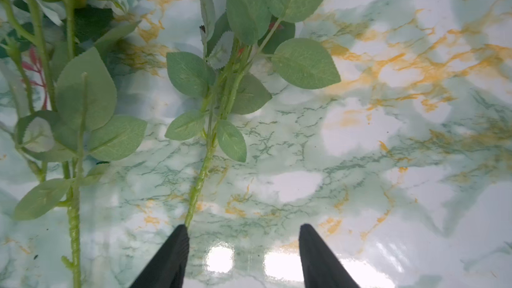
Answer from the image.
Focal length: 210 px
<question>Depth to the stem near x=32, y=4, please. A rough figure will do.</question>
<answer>0.13 meters</answer>
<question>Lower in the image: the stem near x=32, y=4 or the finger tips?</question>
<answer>the finger tips</answer>
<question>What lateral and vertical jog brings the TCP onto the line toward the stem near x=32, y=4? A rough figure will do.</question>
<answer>left: 0.13 meters, up: 0.09 meters</answer>
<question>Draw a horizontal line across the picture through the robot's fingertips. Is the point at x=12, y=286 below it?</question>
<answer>yes</answer>
